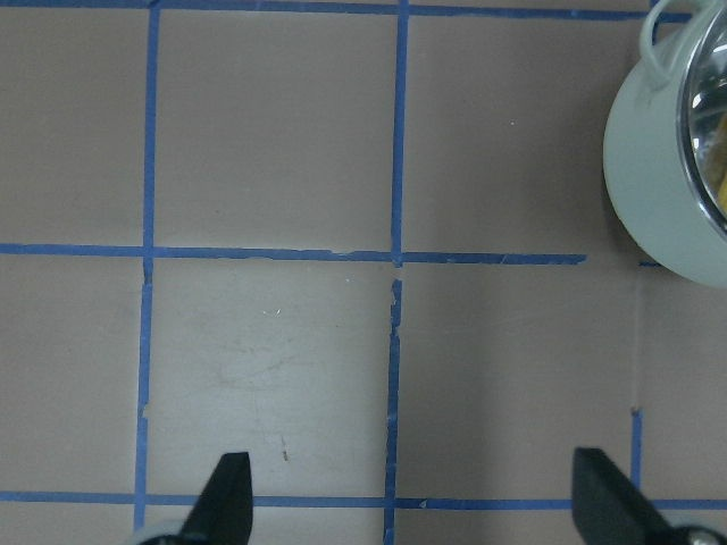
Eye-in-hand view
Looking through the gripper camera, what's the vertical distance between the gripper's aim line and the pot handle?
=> The pot handle is 7.2 inches up.
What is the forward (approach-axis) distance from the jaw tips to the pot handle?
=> Roughly 10.0 inches.
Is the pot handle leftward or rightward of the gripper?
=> Right, judging by the image.
